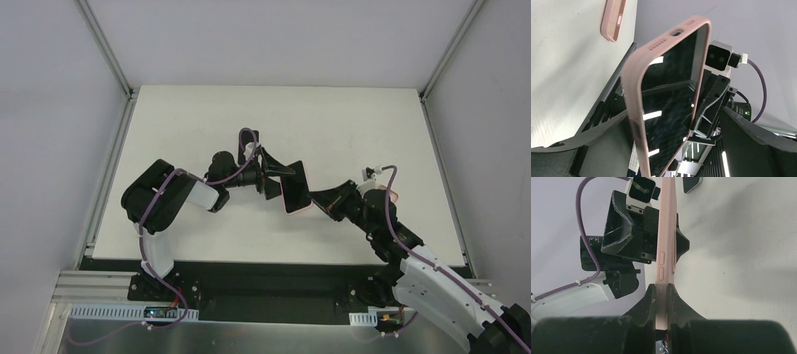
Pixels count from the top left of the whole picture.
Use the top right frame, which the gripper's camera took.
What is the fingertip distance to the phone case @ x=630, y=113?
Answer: about 56 mm
